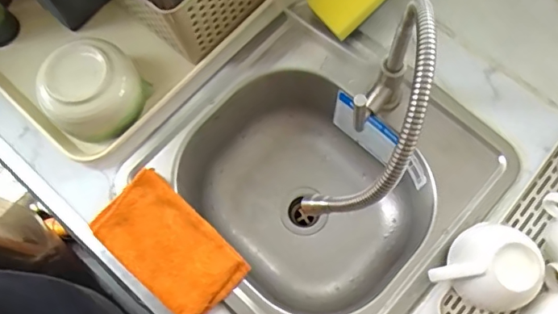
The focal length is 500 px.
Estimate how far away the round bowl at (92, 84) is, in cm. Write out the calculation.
Endpoints: (35, 91), (148, 92)
True size ~ 14.1 cm
Apparent size = sqrt((148 - 35)**2 + (92 - 91)**2) = 113 px
Depth = focal length * true size / apparent size = 500 * 14.1 / 113 = 62.4 cm
